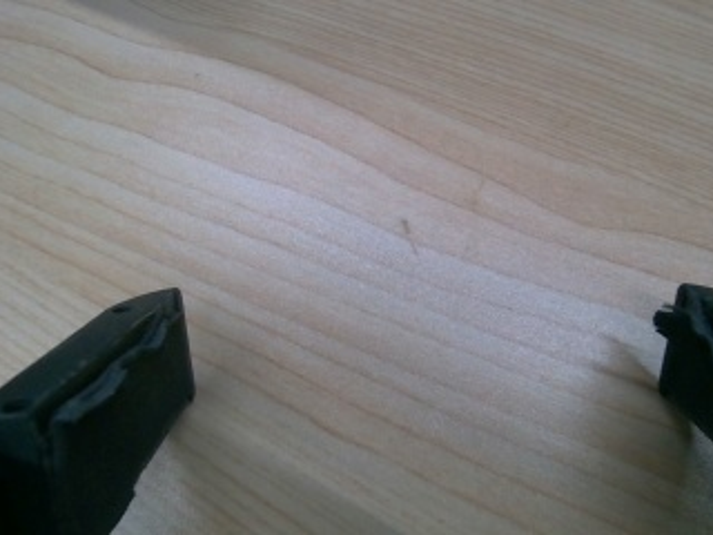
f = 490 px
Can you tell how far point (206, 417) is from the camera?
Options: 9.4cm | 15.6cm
9.4cm
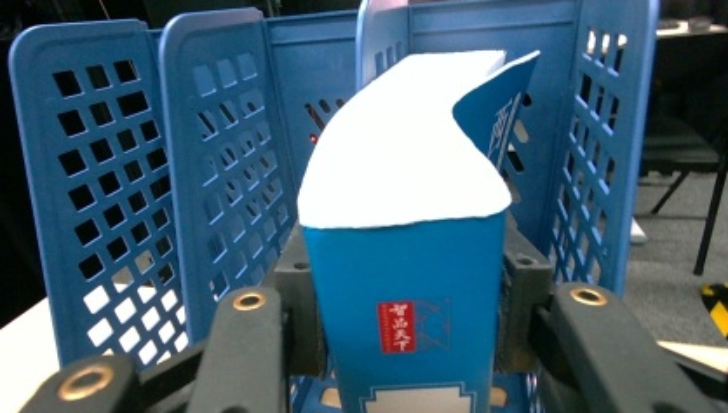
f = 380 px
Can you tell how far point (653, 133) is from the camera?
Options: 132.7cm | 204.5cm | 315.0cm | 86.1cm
132.7cm
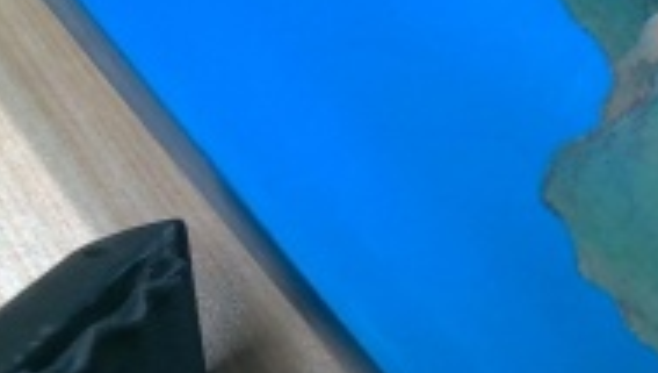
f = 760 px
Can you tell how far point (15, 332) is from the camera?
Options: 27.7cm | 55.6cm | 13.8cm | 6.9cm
6.9cm
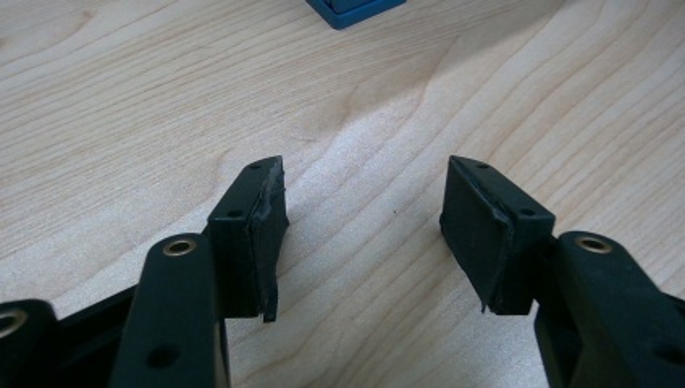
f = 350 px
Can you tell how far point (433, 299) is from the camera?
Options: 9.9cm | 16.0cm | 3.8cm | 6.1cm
9.9cm
